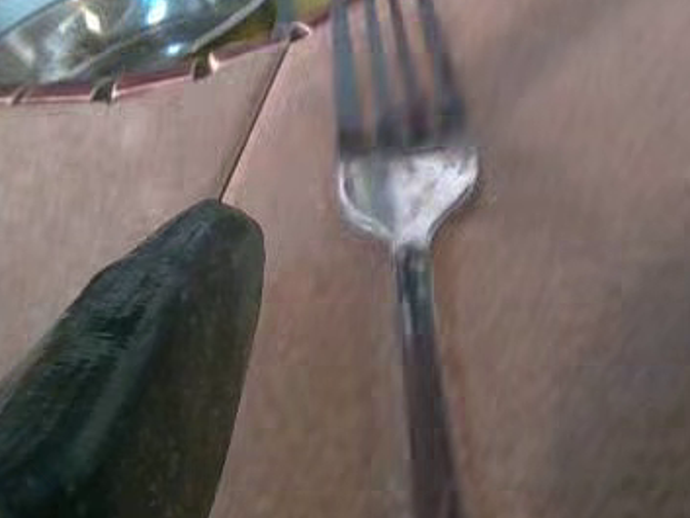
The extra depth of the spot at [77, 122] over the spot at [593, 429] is 66 mm.
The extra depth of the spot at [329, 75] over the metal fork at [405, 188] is 27 mm.
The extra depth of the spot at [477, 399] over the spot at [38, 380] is 31 mm.
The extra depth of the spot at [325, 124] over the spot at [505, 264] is 29 mm.
